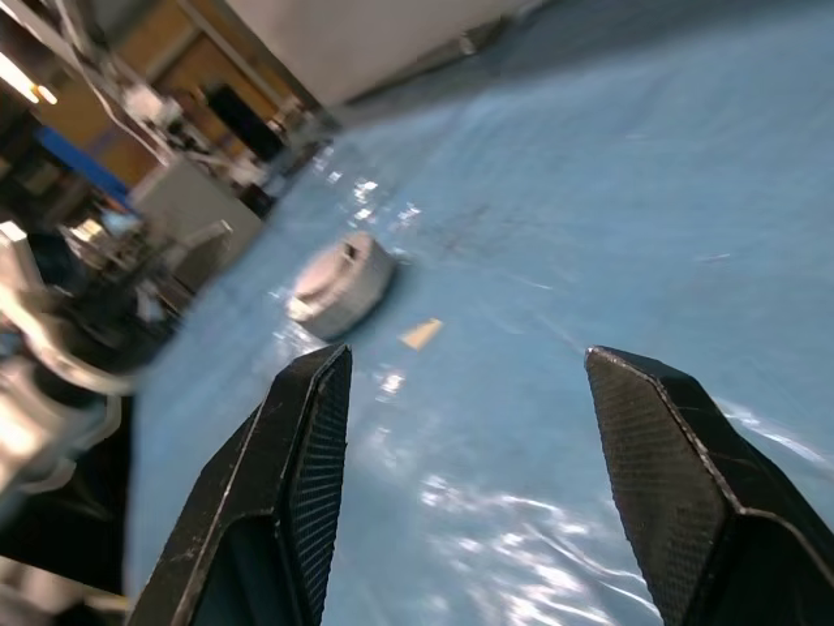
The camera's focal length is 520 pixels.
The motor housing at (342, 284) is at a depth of 0.39 m.
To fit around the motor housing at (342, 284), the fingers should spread 0.09 m.
